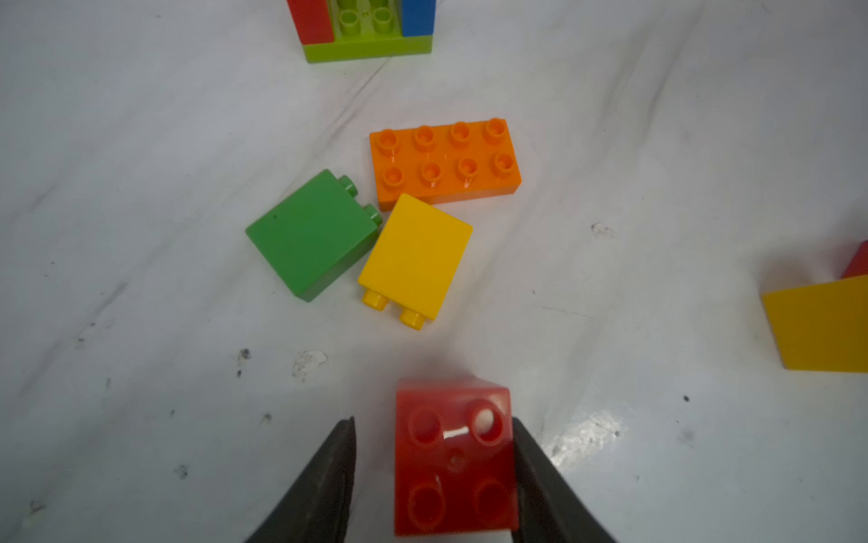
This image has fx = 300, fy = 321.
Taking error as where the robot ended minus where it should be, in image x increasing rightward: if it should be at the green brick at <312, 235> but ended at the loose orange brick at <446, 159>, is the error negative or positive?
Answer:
Positive
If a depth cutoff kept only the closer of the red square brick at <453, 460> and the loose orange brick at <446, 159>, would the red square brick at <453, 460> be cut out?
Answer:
No
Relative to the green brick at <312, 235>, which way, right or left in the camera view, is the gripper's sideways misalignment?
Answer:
Right
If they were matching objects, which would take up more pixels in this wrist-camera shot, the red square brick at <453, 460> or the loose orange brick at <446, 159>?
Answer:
The red square brick
